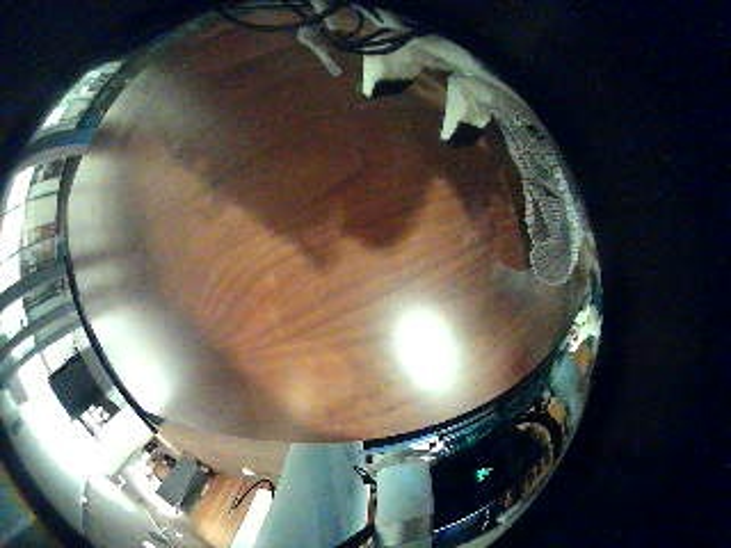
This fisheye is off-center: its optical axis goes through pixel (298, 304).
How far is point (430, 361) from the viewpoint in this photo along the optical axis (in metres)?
0.08

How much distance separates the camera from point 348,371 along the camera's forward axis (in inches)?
3.80

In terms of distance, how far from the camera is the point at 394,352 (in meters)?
0.09

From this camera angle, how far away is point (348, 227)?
0.231 feet

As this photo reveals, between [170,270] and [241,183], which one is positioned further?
[170,270]

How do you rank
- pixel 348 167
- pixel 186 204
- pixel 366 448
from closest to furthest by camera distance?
pixel 348 167 → pixel 186 204 → pixel 366 448

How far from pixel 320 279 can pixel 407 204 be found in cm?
5.4

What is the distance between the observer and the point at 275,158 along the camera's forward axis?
65 millimetres

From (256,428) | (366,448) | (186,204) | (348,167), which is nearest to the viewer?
(348,167)

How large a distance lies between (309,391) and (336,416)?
3.4 cm

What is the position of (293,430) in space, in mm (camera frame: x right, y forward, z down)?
(-4, 134, 116)

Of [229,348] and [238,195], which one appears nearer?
[238,195]

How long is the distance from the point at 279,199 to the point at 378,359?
0.324ft

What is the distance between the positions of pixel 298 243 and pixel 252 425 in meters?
0.17

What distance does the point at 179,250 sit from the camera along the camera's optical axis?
3.72 inches

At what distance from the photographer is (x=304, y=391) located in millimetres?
111

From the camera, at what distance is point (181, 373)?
0.14 m

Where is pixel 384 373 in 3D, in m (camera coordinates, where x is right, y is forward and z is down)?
(0.053, 0.092, 0.042)

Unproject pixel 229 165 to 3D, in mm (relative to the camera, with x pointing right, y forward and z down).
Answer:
(-36, 70, -73)

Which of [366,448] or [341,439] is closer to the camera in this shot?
[341,439]

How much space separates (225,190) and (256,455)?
1884 millimetres

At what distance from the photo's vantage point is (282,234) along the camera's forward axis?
7.8 centimetres

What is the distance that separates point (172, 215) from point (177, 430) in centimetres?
243.3
